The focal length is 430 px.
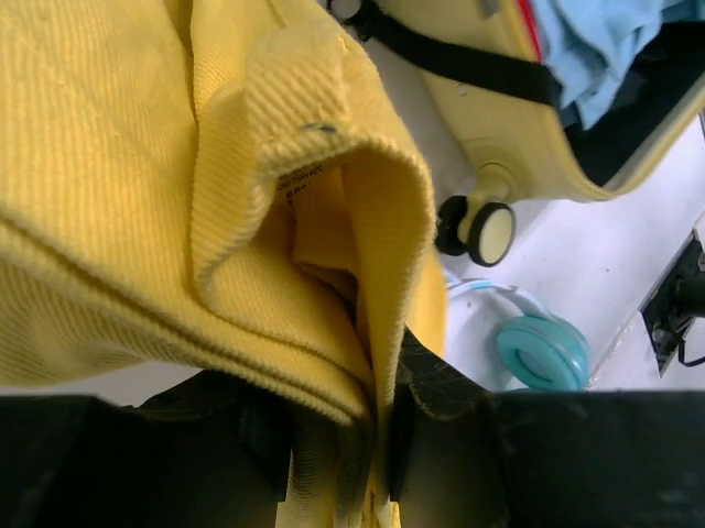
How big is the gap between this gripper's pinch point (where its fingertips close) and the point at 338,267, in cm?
5.7

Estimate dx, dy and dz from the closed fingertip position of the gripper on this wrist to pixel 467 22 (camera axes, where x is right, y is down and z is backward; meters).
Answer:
(0.079, -0.179, -0.132)

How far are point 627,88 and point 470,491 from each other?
0.560 meters

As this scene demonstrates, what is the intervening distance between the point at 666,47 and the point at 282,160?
24.78 inches

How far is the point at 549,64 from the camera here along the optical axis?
341mm

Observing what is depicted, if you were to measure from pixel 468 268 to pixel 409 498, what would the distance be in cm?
35.5

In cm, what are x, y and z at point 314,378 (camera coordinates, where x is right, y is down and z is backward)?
(-0.8, 2.1, -8.1)

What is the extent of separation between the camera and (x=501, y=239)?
35.0 centimetres

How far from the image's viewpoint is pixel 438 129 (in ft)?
1.265

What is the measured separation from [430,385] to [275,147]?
5.0cm

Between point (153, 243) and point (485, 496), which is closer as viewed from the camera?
point (485, 496)

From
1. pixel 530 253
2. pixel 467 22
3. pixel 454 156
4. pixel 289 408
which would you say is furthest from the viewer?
pixel 530 253

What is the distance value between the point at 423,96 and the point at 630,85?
27.2cm

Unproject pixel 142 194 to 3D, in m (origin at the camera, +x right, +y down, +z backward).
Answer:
(-0.036, -0.013, -0.073)

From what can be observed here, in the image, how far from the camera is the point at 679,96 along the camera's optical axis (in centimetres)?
42.7

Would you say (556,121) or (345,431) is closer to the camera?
(345,431)

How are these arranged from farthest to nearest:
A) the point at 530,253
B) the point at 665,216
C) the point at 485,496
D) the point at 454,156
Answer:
the point at 665,216, the point at 530,253, the point at 454,156, the point at 485,496

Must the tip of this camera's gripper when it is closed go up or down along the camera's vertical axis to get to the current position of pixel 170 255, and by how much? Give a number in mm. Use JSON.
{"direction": "up", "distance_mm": 19}

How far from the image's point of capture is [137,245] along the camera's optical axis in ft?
0.226

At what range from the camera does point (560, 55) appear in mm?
342

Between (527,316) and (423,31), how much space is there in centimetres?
26.6

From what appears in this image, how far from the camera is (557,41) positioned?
13.29 inches

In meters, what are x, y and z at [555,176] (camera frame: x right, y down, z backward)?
(0.147, -0.069, -0.316)

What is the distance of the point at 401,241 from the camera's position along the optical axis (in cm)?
7.6

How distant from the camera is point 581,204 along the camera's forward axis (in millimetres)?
510

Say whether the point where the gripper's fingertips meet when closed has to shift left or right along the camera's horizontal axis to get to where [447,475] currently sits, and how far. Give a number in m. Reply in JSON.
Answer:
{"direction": "right", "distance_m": 0.018}

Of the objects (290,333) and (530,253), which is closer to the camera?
(290,333)
